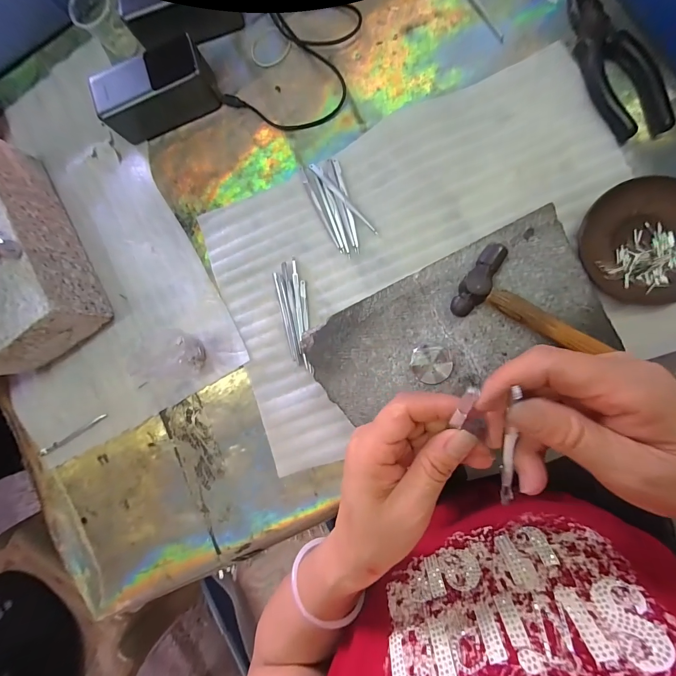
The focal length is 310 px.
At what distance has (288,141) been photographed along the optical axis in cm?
36.5

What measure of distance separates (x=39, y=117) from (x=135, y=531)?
1.850 ft

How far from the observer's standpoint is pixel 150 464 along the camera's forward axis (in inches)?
15.23

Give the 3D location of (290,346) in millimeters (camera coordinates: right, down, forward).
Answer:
(-54, 9, 356)

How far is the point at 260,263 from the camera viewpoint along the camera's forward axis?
36.6 cm

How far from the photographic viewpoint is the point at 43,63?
0.438 metres

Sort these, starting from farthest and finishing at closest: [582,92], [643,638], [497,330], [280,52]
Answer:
1. [280,52]
2. [582,92]
3. [497,330]
4. [643,638]

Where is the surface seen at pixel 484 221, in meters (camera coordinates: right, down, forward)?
(0.150, -0.120, 0.324)

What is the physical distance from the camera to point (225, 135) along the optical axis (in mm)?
381

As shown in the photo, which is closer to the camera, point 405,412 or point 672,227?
point 405,412

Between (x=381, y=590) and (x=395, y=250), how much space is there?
0.308 metres

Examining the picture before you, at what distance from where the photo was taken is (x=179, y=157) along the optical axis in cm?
39.1

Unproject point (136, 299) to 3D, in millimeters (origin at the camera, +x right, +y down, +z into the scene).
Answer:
(-254, -49, 396)

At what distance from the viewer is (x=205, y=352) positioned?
0.374 meters

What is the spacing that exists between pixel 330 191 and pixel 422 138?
110 millimetres

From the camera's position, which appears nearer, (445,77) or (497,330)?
(497,330)

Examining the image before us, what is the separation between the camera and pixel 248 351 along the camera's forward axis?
0.365m

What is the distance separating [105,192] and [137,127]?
8.9cm

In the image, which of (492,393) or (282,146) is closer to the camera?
(492,393)

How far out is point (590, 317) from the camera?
0.855 ft

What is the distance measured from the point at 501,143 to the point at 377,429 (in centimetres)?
32.9

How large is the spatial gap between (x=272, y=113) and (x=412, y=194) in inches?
7.64

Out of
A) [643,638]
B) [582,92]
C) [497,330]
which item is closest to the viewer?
[643,638]
